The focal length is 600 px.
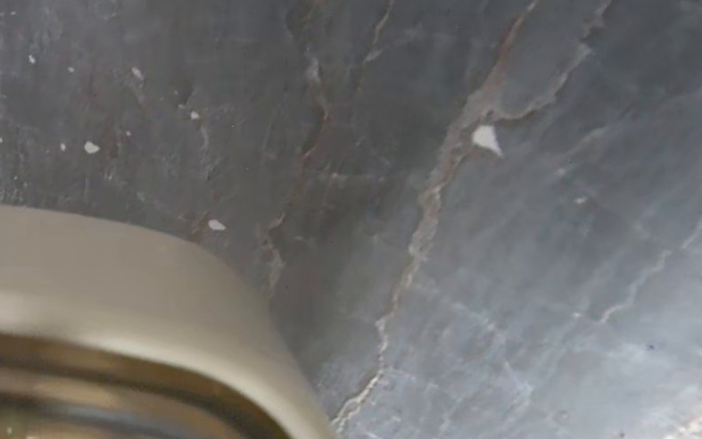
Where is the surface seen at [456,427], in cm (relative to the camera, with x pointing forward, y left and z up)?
(18.8, -2.9, -5.7)

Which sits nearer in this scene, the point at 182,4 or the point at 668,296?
the point at 668,296

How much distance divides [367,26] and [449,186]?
0.042 metres

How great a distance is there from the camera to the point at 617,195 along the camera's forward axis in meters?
0.161

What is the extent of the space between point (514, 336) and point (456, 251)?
2.5 centimetres

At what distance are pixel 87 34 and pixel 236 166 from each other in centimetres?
6.8

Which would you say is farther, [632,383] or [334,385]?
[334,385]

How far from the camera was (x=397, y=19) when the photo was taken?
0.167 metres

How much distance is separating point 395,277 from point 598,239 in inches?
1.77

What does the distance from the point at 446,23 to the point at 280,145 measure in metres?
0.049

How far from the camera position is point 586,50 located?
15.6 centimetres

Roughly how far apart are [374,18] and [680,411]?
0.111m

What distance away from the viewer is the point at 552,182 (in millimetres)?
165

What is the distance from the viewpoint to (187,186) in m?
0.200

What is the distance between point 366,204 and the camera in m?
0.180

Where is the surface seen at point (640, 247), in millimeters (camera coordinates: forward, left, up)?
(163, -58, -8)

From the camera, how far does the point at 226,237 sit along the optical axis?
0.654 ft

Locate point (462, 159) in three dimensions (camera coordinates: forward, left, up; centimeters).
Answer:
(16.9, -2.3, 1.2)

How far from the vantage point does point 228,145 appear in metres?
0.191

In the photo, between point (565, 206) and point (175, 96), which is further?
point (175, 96)

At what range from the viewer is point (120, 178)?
20.9 cm
